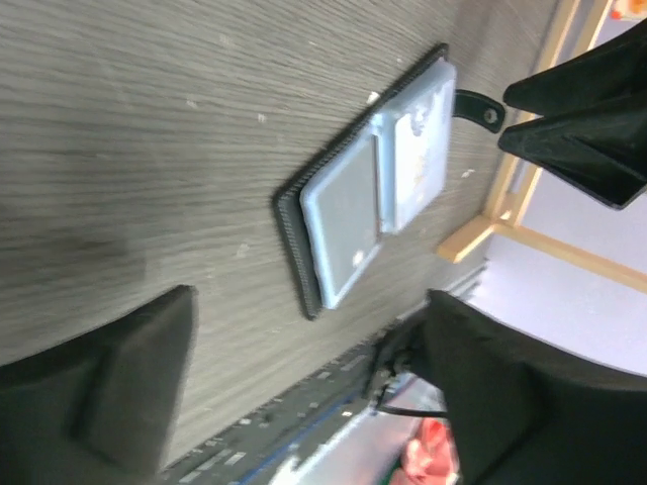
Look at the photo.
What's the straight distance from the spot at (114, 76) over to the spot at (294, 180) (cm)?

9.7 centimetres

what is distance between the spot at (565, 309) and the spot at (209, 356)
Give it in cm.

65.9 centimetres

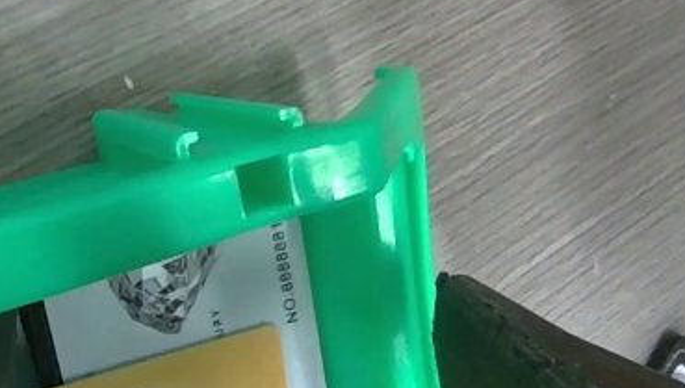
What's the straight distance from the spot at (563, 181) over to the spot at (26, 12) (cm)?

14.9 centimetres

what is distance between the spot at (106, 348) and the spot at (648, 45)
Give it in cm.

17.3 centimetres

